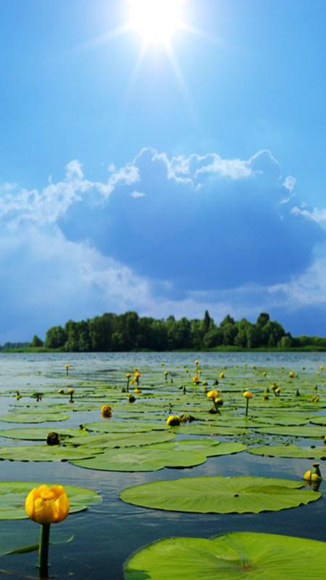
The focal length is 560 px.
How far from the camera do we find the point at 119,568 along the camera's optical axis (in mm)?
2869

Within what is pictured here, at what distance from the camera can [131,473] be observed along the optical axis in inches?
191

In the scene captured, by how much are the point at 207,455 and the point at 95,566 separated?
2742 millimetres

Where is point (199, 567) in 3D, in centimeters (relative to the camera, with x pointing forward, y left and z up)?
(271, -18, -133)

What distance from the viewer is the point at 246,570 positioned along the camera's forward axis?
8.79 ft

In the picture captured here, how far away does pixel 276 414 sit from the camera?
8.94 m

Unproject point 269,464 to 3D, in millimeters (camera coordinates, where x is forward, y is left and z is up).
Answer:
(5371, -1020, -1660)

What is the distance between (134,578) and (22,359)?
197 ft

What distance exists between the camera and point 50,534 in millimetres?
3346

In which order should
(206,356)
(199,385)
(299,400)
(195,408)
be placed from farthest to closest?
1. (206,356)
2. (199,385)
3. (299,400)
4. (195,408)

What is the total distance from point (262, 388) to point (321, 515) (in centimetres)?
1146

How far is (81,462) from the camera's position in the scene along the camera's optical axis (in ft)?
16.8

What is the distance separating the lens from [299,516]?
370 centimetres

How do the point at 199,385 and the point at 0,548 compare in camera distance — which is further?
the point at 199,385

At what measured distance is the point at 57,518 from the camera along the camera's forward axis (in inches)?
99.3

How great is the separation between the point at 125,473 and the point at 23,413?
474 centimetres

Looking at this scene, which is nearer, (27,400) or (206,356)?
(27,400)

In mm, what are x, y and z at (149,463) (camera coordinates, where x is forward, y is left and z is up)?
(5094, 120, -1566)

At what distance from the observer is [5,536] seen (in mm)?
3184

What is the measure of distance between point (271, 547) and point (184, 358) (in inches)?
2159

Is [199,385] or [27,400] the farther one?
[199,385]

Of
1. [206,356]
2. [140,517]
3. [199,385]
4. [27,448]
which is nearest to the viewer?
[140,517]

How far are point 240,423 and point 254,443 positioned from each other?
146 cm
